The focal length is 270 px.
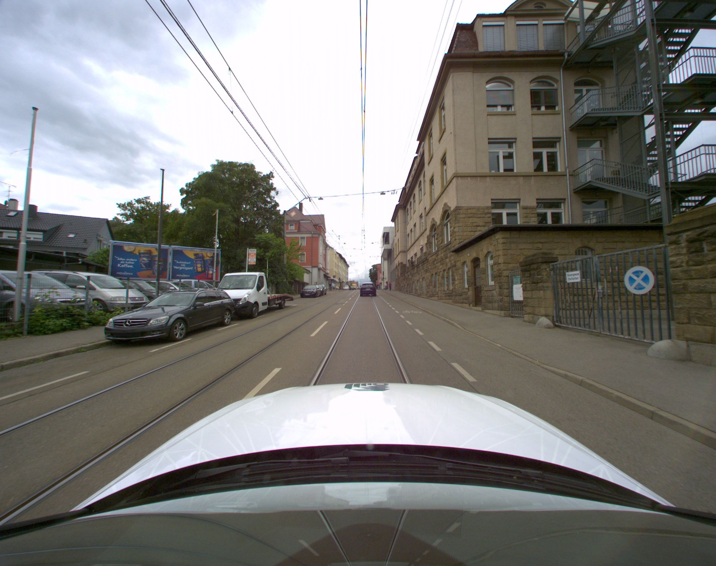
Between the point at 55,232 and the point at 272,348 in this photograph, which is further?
the point at 55,232

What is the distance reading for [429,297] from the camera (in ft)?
76.6

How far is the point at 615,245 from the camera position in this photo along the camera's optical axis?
36.3ft

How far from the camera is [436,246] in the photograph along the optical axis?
2155 centimetres

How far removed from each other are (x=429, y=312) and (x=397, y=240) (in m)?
33.8

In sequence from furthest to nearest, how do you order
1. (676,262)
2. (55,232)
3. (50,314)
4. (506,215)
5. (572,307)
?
(55,232) → (506,215) → (572,307) → (50,314) → (676,262)

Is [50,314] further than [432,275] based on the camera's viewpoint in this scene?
No

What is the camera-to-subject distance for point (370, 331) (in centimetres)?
858

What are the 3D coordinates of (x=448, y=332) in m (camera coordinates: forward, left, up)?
(8.43, -2.68, -1.60)

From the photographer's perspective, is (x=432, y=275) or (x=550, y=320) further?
(x=432, y=275)

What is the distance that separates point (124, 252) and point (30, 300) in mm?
17362

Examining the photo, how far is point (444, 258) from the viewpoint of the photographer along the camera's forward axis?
62.4ft

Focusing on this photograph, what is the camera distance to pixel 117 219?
137ft

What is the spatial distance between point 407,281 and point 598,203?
21554mm

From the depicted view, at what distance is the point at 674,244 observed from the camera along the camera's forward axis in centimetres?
489

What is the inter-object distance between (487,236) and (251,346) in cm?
1086

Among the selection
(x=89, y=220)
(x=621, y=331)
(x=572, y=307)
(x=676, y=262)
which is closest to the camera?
(x=676, y=262)

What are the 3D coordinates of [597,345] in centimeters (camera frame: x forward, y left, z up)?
(589, -515, -138)

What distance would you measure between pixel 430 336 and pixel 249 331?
228 inches

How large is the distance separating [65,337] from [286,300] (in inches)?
467

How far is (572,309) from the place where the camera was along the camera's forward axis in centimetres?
1087

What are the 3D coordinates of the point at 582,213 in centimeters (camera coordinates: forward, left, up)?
(1639, -1344, 407)

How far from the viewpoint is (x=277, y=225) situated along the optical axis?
3261 cm
